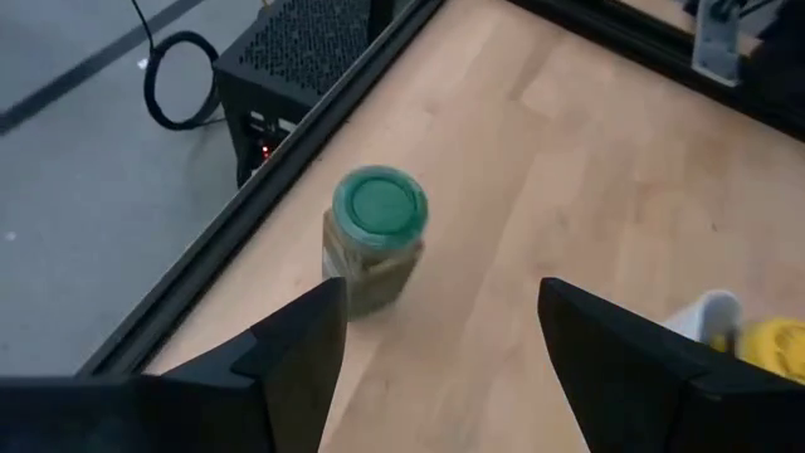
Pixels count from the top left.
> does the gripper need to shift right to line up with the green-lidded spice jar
no
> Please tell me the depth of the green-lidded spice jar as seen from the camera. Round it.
18 centimetres
